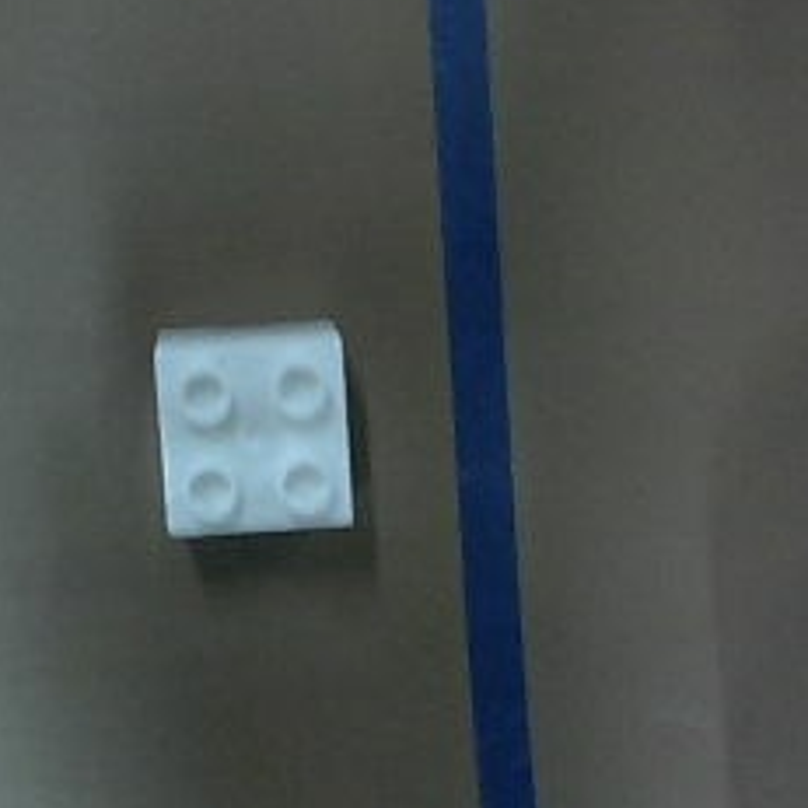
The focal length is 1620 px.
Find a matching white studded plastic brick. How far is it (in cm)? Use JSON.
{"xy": [253, 404], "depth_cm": 27.7}
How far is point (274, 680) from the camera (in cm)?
30.4
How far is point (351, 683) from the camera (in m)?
0.30
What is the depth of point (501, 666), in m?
0.30
